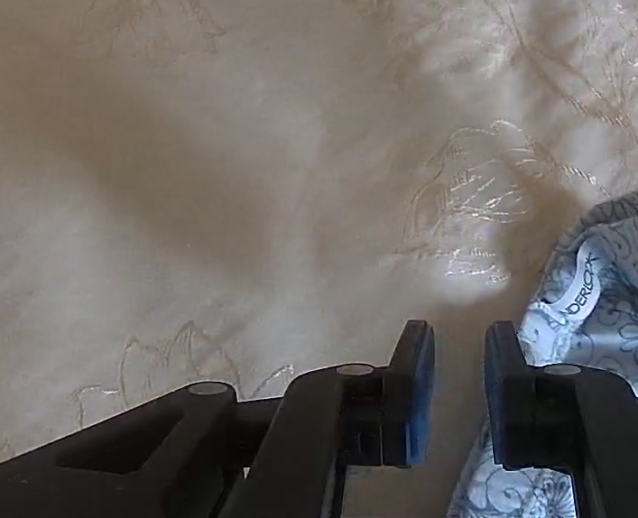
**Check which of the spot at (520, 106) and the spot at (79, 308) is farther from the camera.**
the spot at (520, 106)

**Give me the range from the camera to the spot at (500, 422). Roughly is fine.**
10 cm

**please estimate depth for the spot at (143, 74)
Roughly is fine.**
20 cm

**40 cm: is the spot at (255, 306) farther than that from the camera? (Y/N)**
N

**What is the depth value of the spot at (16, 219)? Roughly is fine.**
18 cm

